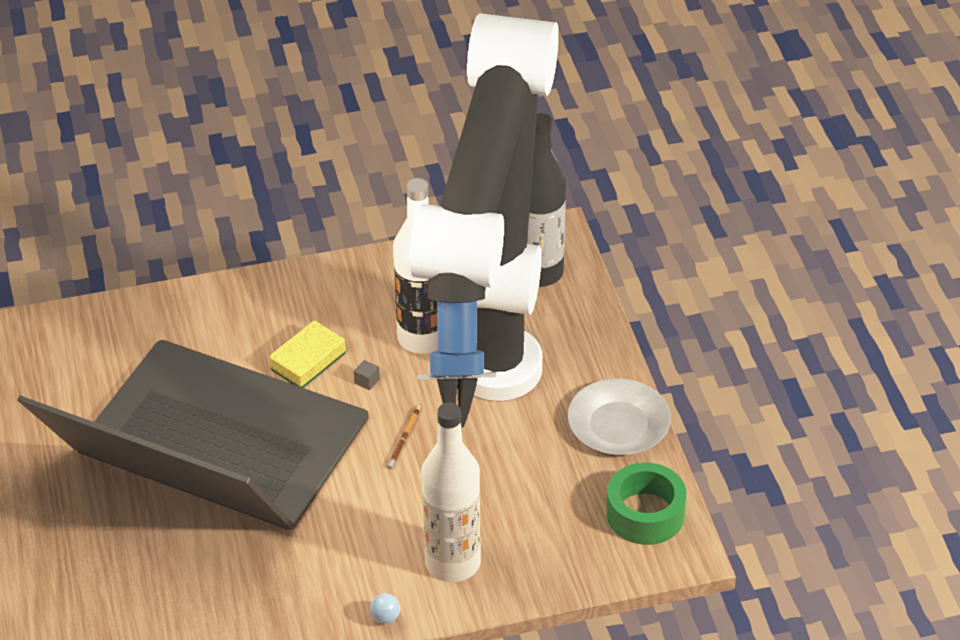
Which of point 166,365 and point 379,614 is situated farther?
point 166,365

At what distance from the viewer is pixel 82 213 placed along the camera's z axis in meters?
4.590

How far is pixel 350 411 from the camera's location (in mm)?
3381

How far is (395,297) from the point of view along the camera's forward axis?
11.298 feet

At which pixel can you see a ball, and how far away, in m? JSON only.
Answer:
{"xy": [384, 608], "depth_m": 3.099}

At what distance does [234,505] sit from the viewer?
3237 mm

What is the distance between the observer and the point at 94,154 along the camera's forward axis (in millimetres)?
4713

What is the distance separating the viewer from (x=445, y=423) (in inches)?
117.46

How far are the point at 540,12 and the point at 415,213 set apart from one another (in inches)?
71.09

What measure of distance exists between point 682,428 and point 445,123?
944 millimetres

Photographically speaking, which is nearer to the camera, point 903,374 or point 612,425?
point 612,425

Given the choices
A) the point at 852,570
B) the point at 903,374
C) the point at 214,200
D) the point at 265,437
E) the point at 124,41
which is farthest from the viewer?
the point at 124,41

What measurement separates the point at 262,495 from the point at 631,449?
1.814ft

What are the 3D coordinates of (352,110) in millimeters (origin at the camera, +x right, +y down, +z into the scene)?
(-261, -429, 4804)

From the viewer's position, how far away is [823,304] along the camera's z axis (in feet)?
14.426

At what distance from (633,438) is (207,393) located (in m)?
0.621

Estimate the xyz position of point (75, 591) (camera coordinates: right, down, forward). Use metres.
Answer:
(-0.547, 0.367, 3.168)

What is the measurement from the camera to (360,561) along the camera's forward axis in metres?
3.201
